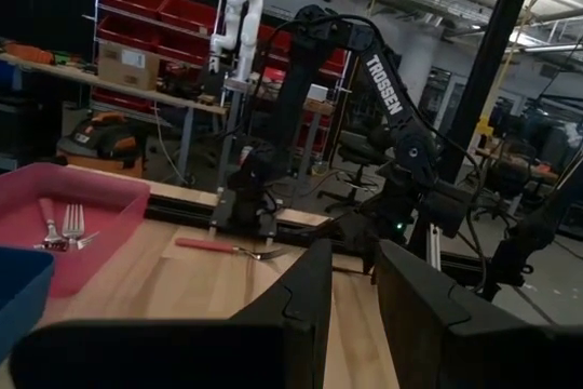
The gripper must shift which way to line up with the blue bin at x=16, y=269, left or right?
The blue bin? left.
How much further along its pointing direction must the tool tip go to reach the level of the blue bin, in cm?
About 22.5 centimeters along the axis.
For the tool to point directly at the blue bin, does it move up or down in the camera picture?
Shift down.
